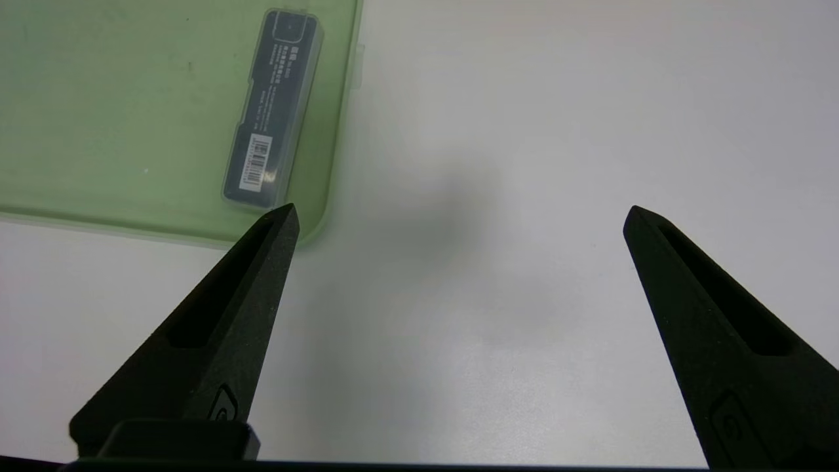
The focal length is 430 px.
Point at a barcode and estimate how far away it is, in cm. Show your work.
Position in the image: (255, 162)
Opposite edges: (249, 190), (261, 135)
Apparent span = √((261 − 249)² + (190 − 135)²) = 56 px
True span ≈ 3.4 cm
Depth = focal length × true span ÷ apparent span = 430 × 3.4 ÷ 56 = 26.1 cm
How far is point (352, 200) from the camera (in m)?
0.268
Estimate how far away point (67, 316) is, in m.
0.263
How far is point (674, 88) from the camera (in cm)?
27.3
